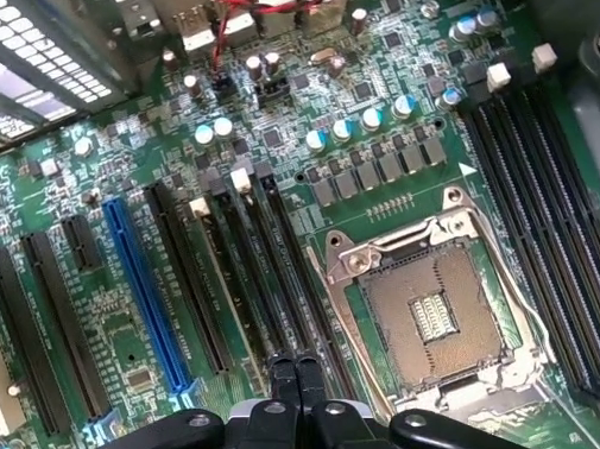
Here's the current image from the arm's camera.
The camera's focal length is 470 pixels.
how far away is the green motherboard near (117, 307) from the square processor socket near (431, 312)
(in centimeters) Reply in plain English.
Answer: From the square processor socket near (431, 312) to the green motherboard near (117, 307) it is 14.3 cm.
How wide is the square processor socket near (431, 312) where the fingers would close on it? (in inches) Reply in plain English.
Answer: Width-wise, the square processor socket near (431, 312) comes in at 1.9 in.
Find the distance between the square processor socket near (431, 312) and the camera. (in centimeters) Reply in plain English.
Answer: The square processor socket near (431, 312) lies at roughly 20.7 cm from the camera.
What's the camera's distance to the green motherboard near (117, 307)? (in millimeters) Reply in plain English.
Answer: In this image, the depth of the green motherboard near (117, 307) is roughly 217 mm.
